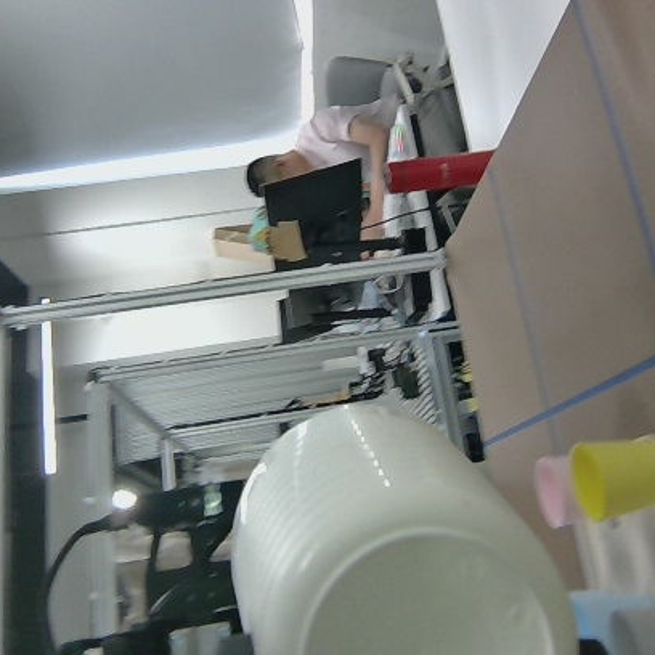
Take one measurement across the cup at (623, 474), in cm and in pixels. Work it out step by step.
Physical size ≈ 6.6 cm
Endpoints: (620, 442), (627, 513)
Apparent size = √((627 − 620)² + (513 − 442)²) = 71 px
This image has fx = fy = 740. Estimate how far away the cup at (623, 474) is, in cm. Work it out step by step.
Depth = focal length × physical size ÷ apparent size = 740 × 6.6 ÷ 71 = 68.8 cm
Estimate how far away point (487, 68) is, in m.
1.462
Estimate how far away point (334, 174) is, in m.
2.312
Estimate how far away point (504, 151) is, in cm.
110.6
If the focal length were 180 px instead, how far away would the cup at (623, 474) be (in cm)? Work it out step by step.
Depth = focal length × physical size ÷ apparent size = 180 × 6.6 ÷ 71 = 16.7 cm
